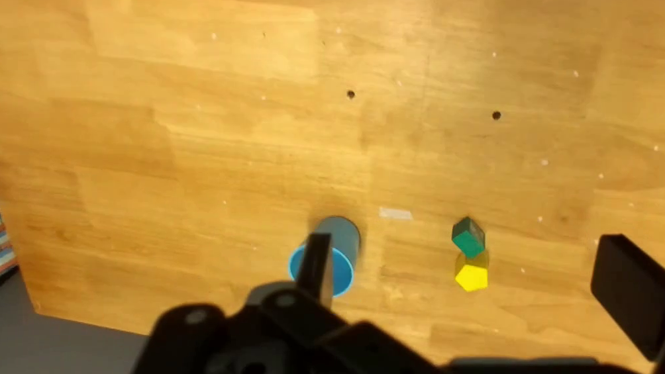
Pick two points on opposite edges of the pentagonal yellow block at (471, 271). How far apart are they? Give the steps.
Physical size ≈ 3.7 cm
Edge pixels: (455, 271), (487, 271)
Size in the image = 487 - 455 = 32 px
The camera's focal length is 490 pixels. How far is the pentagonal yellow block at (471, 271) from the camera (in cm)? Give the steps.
Distance = focal length · physical size / size in the image = 490 · 3.7 / 32 = 56.7 cm
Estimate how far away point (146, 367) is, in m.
0.090
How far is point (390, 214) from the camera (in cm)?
59.3
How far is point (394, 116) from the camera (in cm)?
53.3
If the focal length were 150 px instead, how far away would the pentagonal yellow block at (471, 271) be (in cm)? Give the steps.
Distance = focal length · physical size / size in the image = 150 · 3.7 / 32 = 17.3 cm
